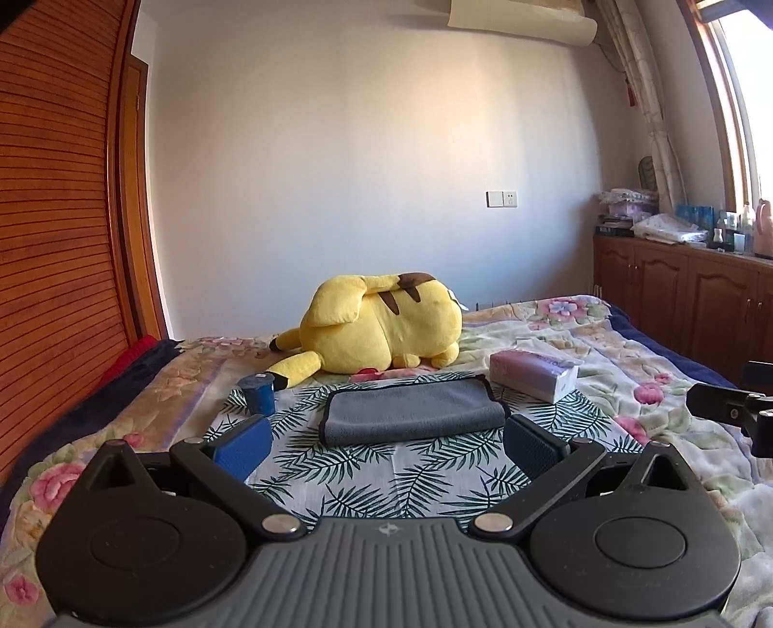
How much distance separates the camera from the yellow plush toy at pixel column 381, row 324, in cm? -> It's roughly 82.9 centimetres from the lens.
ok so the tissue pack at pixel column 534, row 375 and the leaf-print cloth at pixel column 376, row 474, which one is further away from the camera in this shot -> The tissue pack, it's more distant.
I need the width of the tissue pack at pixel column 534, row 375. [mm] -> About 75 millimetres, judging by the image.
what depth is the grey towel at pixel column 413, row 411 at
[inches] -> I'd say 23.1 inches.
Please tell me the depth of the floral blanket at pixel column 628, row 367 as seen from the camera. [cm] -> It's about 70.9 centimetres away.
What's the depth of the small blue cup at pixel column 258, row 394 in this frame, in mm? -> Around 595 millimetres.
